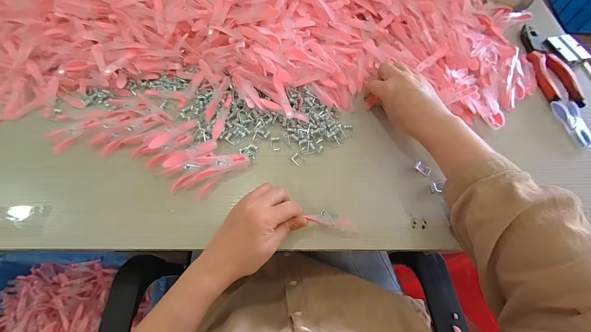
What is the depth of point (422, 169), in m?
0.37
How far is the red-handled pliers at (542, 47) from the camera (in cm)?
45.0
